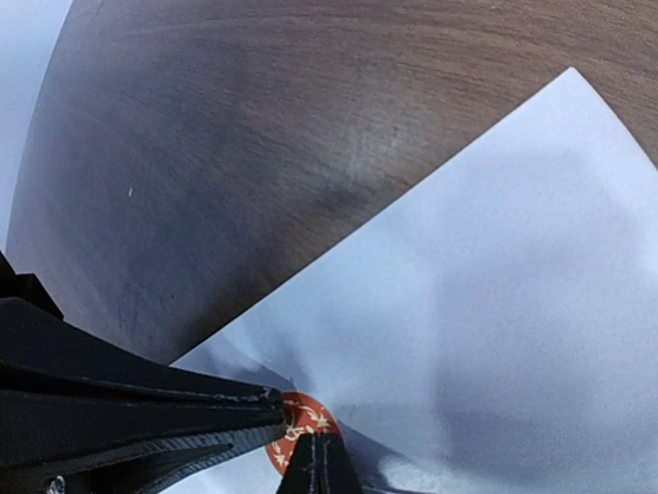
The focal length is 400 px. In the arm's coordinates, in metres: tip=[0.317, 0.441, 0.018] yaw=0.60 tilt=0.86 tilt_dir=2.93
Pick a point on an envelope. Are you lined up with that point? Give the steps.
Envelope: at (487, 339)
Where the gripper would land, going straight down: (330, 446)
Offset right in the image: about 0.041 m
Offset up in the image: about 0.030 m
Image right, in the arm's axes = (cos(yaw), sin(yaw)) = (cos(0.60), sin(0.60)) = (0.825, 0.565)
Image up, in the arm's axes = (-sin(yaw), cos(yaw)) = (-0.565, 0.825)
Move = offset right * image right + offset up * image up = 0.041 * (0.825, 0.565) + 0.030 * (-0.565, 0.825) = (0.017, 0.048) m
Target = tip + move = (0.317, 0.441) + (0.017, 0.048) = (0.334, 0.489) m
Distance to move = sqrt(0.017^2 + 0.048^2) = 0.051 m
Lined up (within 0.02 m)? 0.051 >= 0.02, so no
